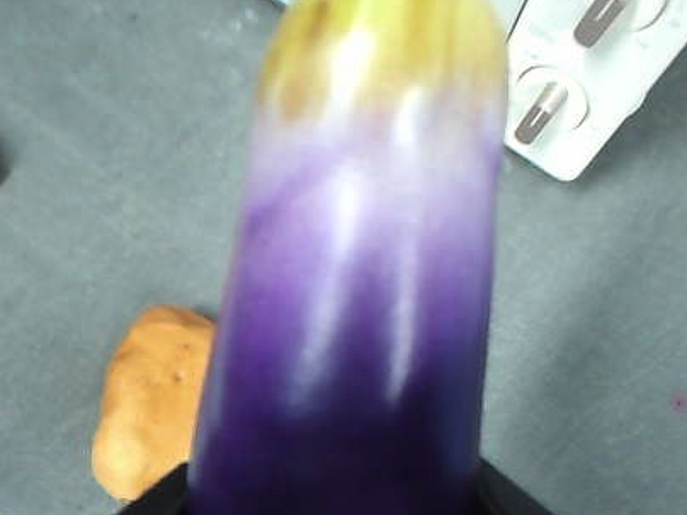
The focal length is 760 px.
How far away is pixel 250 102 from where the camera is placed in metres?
0.449

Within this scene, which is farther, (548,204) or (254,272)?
(548,204)

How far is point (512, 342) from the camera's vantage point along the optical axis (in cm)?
40.9

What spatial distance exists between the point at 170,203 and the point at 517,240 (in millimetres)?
193

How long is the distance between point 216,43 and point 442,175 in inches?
15.20

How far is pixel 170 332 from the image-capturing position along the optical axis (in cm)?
34.3

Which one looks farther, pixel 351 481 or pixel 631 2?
pixel 631 2

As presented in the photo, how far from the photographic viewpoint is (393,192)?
0.102 meters

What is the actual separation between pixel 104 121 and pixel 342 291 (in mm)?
368

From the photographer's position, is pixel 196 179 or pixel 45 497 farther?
pixel 196 179

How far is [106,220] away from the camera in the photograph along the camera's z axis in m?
0.411

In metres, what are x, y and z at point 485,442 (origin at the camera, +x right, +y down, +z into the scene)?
(0.072, 0.094, 0.387)

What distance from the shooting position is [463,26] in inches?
4.20

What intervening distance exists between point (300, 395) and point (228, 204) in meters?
0.331

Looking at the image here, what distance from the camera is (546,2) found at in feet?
1.088

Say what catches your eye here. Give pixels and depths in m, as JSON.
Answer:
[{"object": "eggplant", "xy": [356, 374], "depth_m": 0.100}, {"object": "worktop", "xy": [653, 408], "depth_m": 0.403}]

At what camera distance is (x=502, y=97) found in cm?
11.2

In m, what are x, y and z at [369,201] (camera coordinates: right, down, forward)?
(0.003, -0.007, 0.102)
